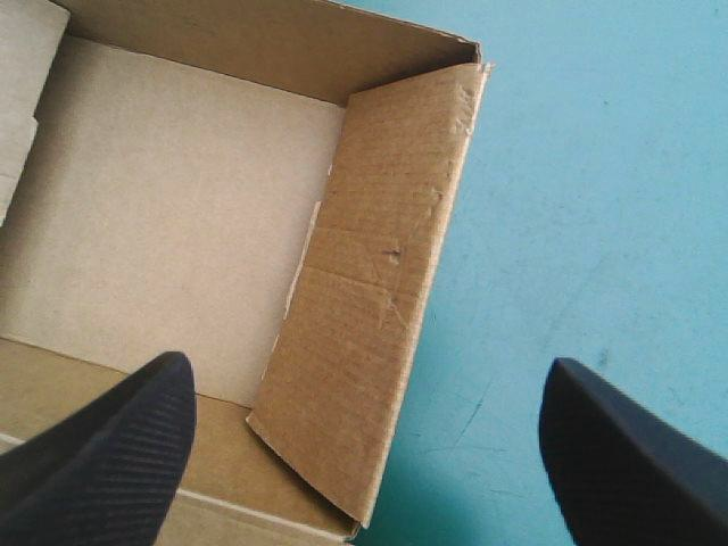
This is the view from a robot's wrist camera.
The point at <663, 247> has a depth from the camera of 31.2 centimetres.
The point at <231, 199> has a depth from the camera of 31.6 centimetres.
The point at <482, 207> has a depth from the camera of 31.5 centimetres.
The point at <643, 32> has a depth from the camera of 32.6 centimetres.
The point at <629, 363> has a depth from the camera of 30.5 centimetres.
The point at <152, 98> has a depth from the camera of 31.7 centimetres.
